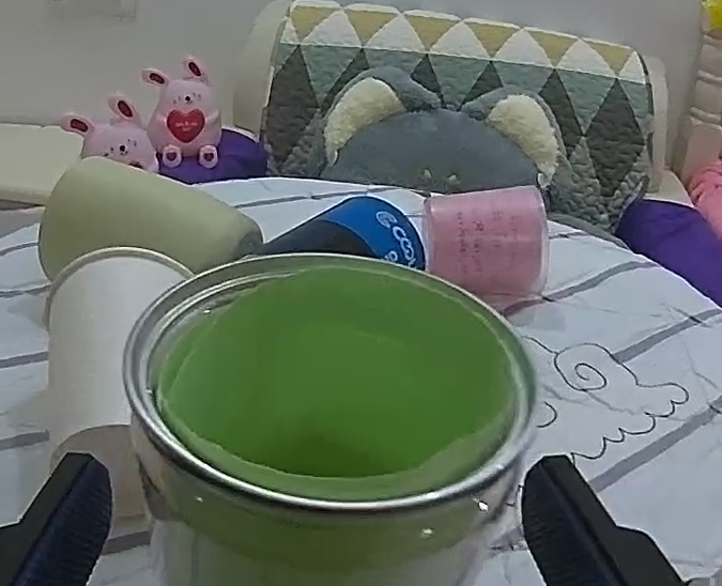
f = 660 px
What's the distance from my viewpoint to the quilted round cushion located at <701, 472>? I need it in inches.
10.4 inches
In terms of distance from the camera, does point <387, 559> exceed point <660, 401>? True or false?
false
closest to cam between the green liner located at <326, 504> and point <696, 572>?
the green liner located at <326, 504>
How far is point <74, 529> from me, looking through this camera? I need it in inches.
3.5 inches
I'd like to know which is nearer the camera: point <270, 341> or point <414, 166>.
point <270, 341>
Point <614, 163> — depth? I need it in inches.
40.2 inches
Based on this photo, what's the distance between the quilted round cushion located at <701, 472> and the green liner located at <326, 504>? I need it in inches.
9.8 inches
